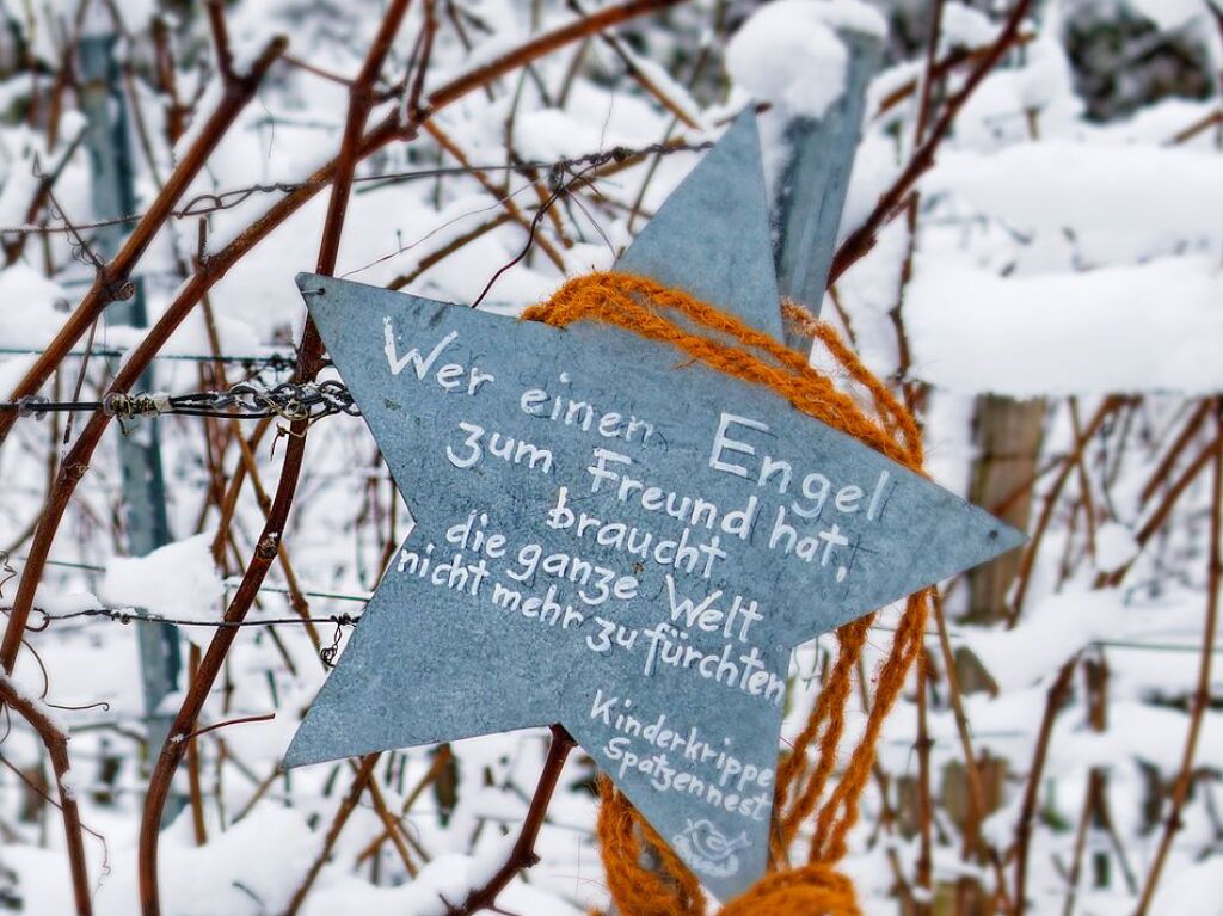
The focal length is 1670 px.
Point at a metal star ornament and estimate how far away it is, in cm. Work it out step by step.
Pixel: (621, 529)
Endpoints: (327, 278), (762, 872)
Span in pixels = sqrt((762 - 327)**2 + (872 - 278)**2) = 736 px
True span ~ 30.0 cm
Depth = focal length * true span / span in pixels = 1670 * 30.0 / 736 = 68.1 cm
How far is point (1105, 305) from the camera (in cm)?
93.7
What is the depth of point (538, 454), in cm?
68.3
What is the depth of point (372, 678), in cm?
68.5
